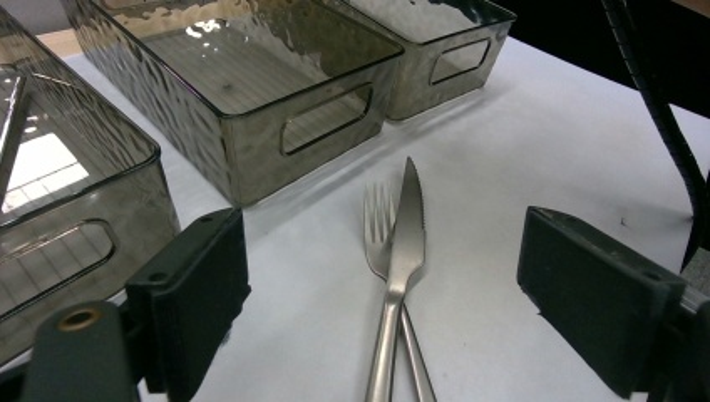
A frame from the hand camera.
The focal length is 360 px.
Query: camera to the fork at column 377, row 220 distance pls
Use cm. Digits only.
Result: 25.5
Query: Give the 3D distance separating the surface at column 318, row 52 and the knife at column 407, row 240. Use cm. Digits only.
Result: 20.3
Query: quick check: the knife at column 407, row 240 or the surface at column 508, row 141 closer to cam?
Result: knife at column 407, row 240
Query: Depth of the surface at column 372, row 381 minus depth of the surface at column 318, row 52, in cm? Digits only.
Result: -15.2
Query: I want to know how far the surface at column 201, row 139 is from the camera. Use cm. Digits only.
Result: 22.4
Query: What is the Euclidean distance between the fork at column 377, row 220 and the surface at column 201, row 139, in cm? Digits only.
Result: 12.6
